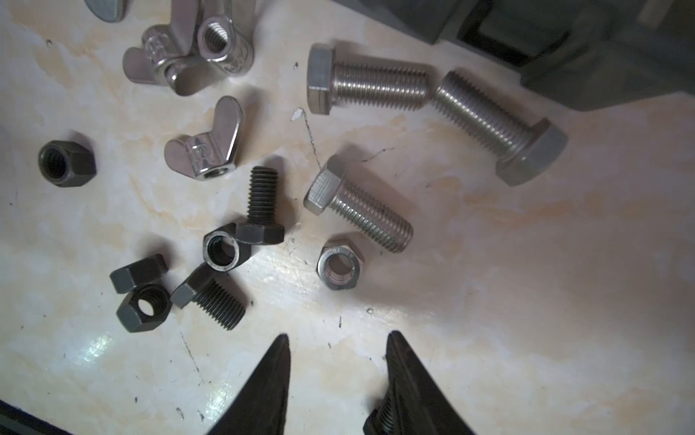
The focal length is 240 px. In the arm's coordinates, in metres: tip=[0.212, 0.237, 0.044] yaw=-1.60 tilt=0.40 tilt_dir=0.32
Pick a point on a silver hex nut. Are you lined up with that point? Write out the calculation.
Silver hex nut: at (338, 269)
Where the gripper would land: (351, 306)
Error right in the image ≈ -0.007 m
Error up in the image ≈ 0.020 m
Image right, in the arm's axes = (cos(yaw), sin(yaw)) = (cos(-1.60), sin(-1.60)) = (-0.029, -1.000)
Image up, in the arm's axes = (-sin(yaw), cos(yaw)) = (1.000, -0.029)
Move = error right × image right + error up × image up = -0.007 × (-0.029, -1.000) + 0.020 × (1.000, -0.029) = (0.020, 0.006) m
New position = tip + move = (0.212, 0.237) + (0.020, 0.006) = (0.232, 0.243) m
Distance to move = √(0.020² + 0.006²) = 0.021 m
Lined up (within 0.02 m)? 0.021 ≥ 0.02, so no
